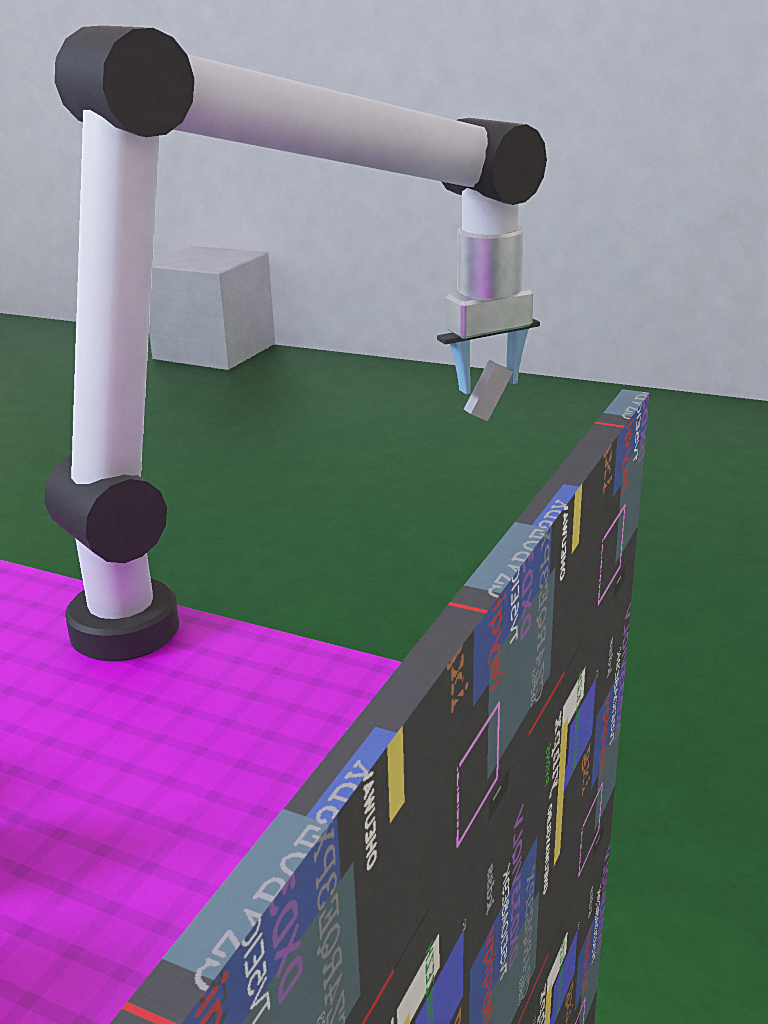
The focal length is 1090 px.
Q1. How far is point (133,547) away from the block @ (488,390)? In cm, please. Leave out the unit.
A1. 47.6

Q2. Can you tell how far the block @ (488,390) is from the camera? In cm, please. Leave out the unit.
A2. 125.1

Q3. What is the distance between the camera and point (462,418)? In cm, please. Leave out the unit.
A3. 323.5

